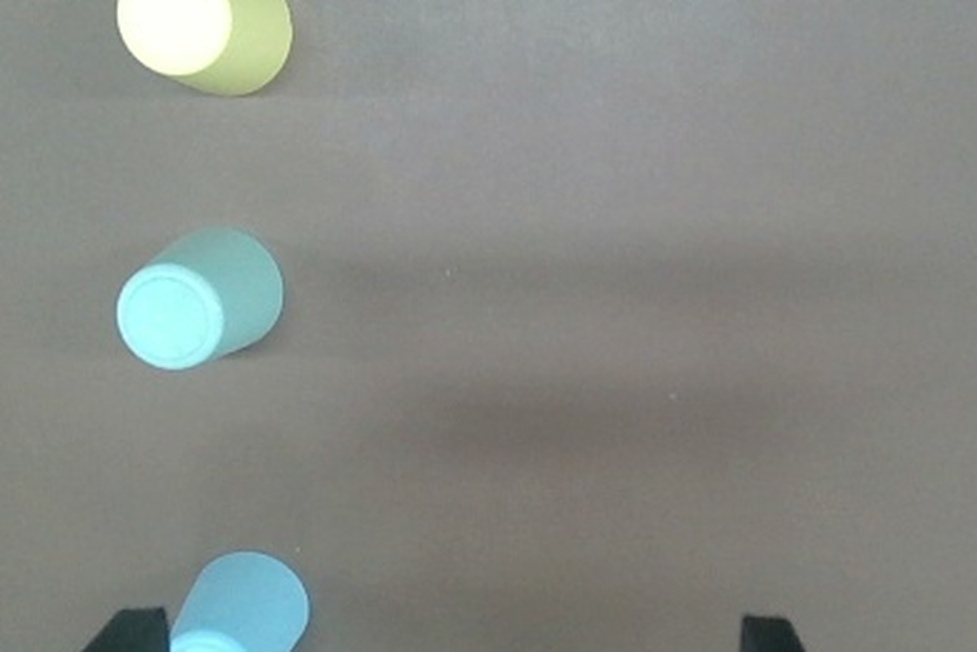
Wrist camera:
In a left-to-right scan of the image, is the blue cup @ 236,630 met before or after the midpoint? Answer: before
Would it be wrong to say the blue cup @ 236,630 is in the left half of the picture? Answer: no
